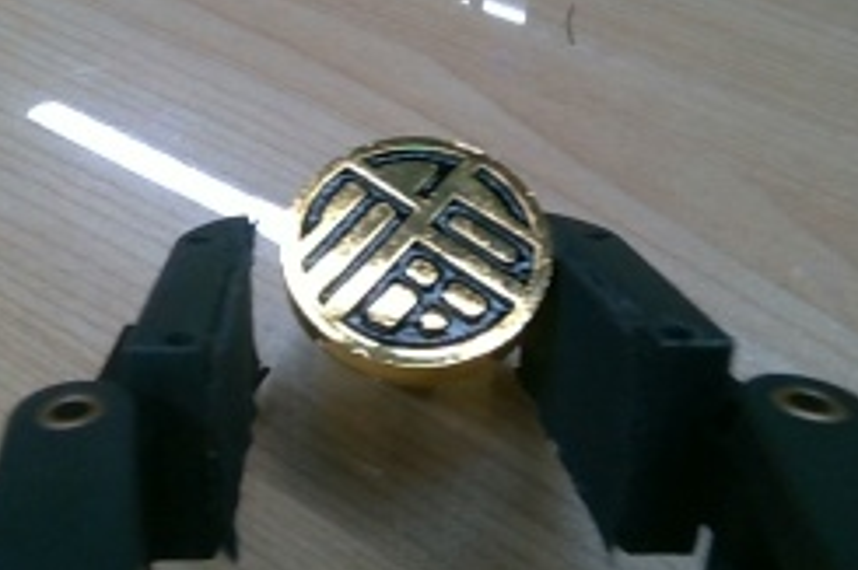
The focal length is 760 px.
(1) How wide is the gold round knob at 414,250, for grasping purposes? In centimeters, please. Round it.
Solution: 3 centimeters
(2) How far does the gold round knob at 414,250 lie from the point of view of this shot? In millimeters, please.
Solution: 89 millimeters
